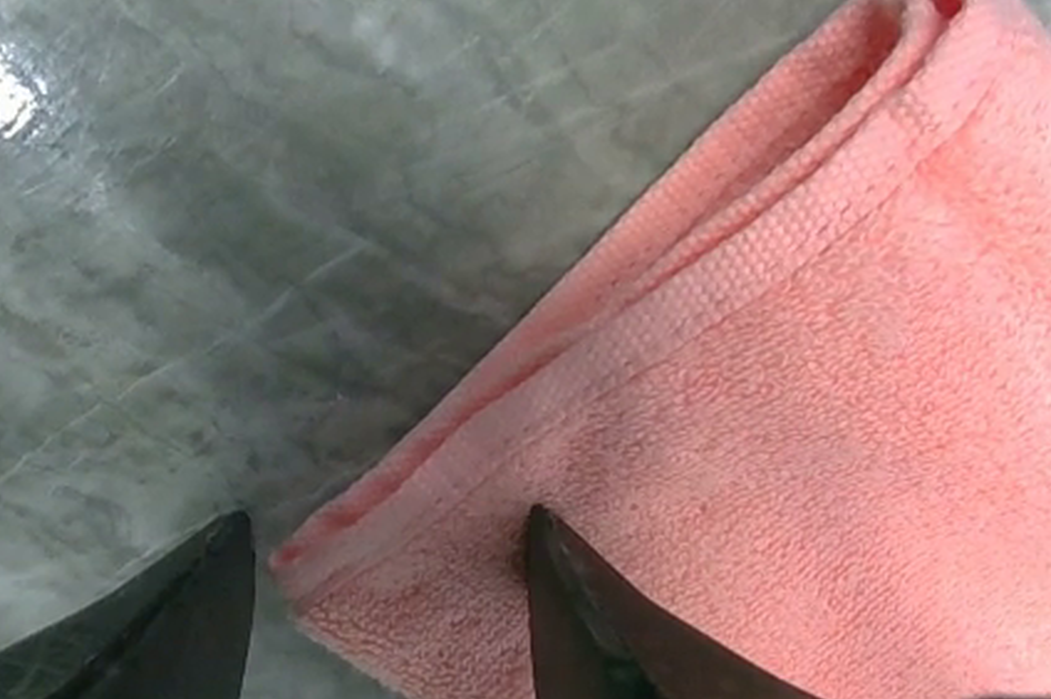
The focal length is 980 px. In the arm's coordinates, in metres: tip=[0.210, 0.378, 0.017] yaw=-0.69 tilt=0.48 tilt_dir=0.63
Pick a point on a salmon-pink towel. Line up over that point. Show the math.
Salmon-pink towel: at (856, 395)
Going straight down, the gripper lands at: (386, 537)
Error right in the picture ≈ 0.069 m
Error up in the picture ≈ 0.021 m
Picture right, in the arm's axes = (cos(yaw), sin(yaw)) = (cos(-0.69), sin(-0.69)) = (0.771, -0.637)
Picture up, in the arm's axes = (-sin(yaw), cos(yaw)) = (0.637, 0.771)
Move = error right × picture right + error up × picture up = 0.069 × (0.771, -0.637) + 0.021 × (0.637, 0.771) = (0.067, -0.028) m
New position = tip + move = (0.210, 0.378) + (0.067, -0.028) = (0.277, 0.350) m
Length of the move = √(0.067² + (-0.028)²) = 0.073 m
Lined up already (within 0.02 m)? 0.073 ≥ 0.02, so no
